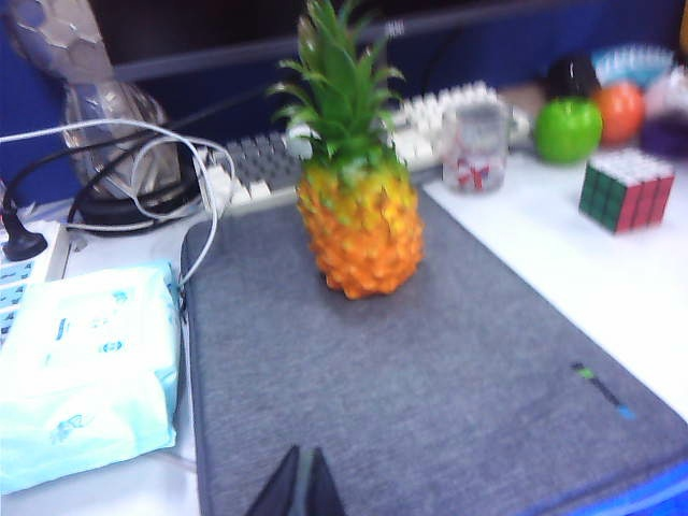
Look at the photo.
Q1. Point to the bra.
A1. Bra not visible

Q2. Locate the tissue pack with one point.
A2. column 81, row 371

